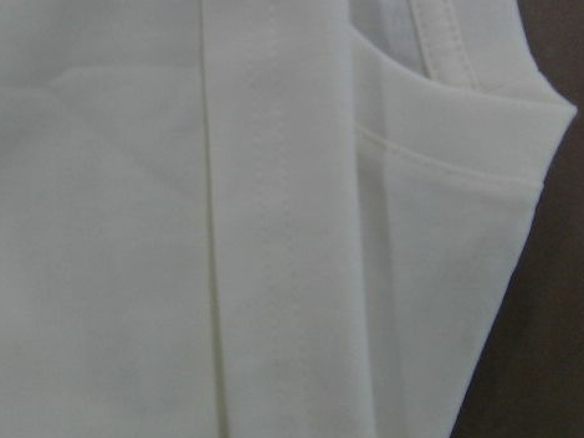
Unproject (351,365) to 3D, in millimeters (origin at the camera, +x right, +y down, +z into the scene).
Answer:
(15, 37, 147)

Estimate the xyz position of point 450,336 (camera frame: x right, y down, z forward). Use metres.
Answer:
(0.040, 0.030, 0.149)

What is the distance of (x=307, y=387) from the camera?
14.4 cm

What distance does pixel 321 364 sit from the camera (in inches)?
5.74

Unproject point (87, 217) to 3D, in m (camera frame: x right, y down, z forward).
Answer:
(-0.051, 0.000, 0.143)

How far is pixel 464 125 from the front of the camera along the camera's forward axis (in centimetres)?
14.8

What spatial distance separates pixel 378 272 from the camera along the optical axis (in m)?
0.148

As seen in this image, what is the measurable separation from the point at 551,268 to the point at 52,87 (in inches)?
5.40

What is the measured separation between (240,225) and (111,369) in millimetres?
47

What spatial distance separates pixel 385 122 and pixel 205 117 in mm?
46

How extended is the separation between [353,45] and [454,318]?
0.075m

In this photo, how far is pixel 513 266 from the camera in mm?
149

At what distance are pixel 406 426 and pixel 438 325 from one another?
26 mm

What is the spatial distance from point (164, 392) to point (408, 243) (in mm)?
71

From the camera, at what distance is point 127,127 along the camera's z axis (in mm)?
144

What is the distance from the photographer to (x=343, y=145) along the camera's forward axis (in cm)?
14.7

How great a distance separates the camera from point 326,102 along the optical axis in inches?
5.77

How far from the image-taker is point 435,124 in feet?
0.484
